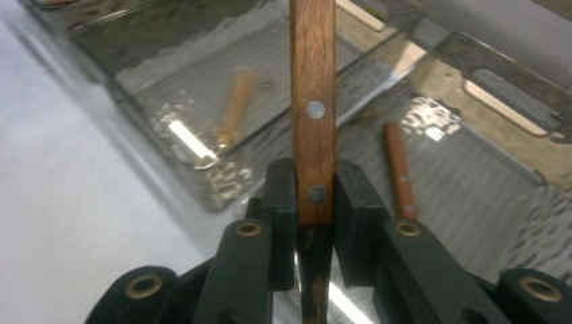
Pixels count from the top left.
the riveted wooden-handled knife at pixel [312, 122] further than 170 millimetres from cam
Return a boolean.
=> false
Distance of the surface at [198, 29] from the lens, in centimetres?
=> 28.8 centimetres
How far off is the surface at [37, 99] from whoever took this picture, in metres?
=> 0.268 metres
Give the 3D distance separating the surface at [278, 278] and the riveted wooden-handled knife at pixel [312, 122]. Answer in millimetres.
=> 41 millimetres
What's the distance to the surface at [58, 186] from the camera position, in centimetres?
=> 22.9 centimetres
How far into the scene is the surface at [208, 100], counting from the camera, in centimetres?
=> 28.5 centimetres
